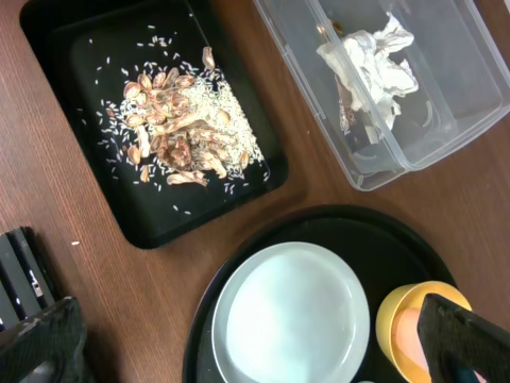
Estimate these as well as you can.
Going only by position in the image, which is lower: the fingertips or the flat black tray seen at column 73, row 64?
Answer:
the fingertips
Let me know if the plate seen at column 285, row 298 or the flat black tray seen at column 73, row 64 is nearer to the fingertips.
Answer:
plate
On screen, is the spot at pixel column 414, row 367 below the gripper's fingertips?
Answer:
yes
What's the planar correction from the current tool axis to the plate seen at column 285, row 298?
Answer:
right 35 mm and down 213 mm
